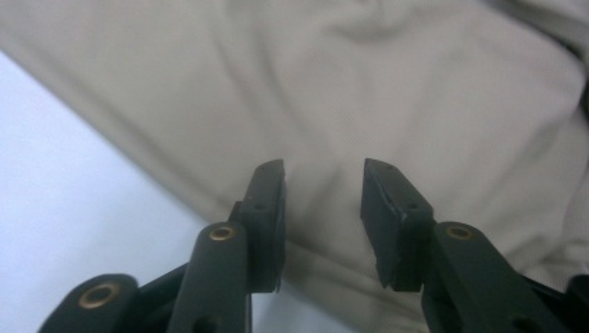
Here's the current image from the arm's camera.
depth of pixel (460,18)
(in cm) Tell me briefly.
The camera is separated from pixel (460,18) by 14.5 cm.

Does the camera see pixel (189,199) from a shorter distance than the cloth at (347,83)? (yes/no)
Yes.

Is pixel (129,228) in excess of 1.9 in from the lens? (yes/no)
Yes.

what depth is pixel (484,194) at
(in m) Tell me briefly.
Relative to the camera, pixel (484,194) sits at a depth of 0.109 m.

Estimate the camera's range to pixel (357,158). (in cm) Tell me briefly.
The range from the camera to pixel (357,158) is 11.3 cm.

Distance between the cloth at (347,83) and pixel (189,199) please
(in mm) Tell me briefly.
The cloth at (347,83) and pixel (189,199) sit about 80 mm from each other.

